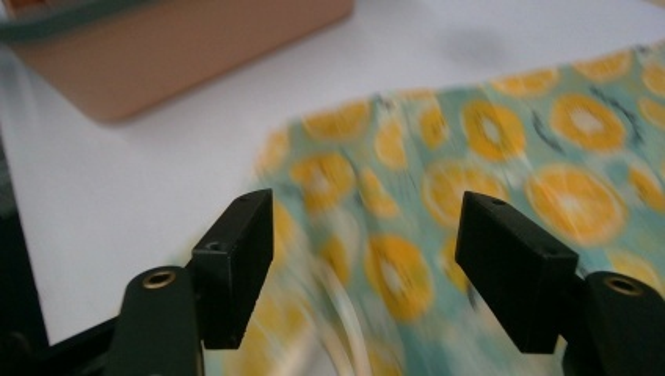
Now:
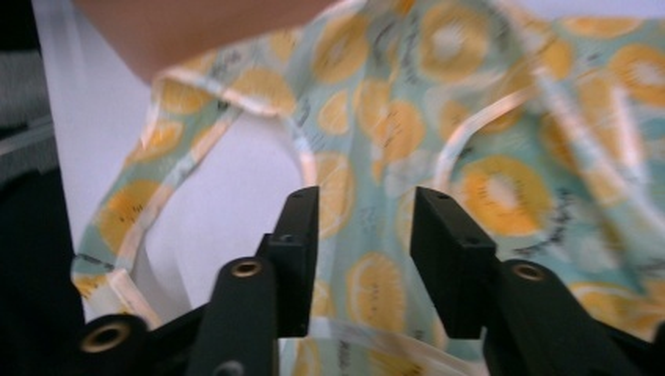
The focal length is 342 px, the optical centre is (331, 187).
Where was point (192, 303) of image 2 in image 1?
hidden
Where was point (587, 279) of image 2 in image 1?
hidden
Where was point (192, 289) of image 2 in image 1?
hidden
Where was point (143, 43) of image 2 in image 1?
[91, 90]
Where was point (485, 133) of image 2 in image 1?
moved
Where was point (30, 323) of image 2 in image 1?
out of view
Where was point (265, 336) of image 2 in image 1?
on the gripper
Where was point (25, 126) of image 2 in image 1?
out of view
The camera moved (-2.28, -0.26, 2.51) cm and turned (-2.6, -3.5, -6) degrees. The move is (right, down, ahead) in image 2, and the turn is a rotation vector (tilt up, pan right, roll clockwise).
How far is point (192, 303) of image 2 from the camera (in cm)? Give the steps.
Same point in image 1: hidden, so can't triangulate
Estimated depth ≈ 16.5 cm
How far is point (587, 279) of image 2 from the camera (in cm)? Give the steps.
Same point in image 1: hidden, so can't triangulate
Estimated depth ≈ 15.5 cm
